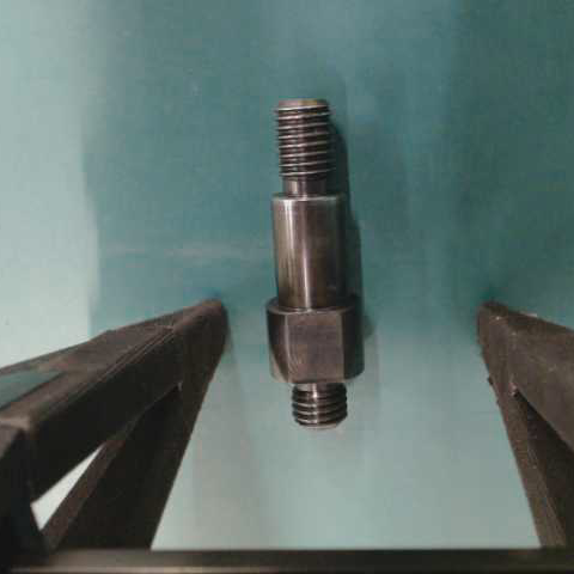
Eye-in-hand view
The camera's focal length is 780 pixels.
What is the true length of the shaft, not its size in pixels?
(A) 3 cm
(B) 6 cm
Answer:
B
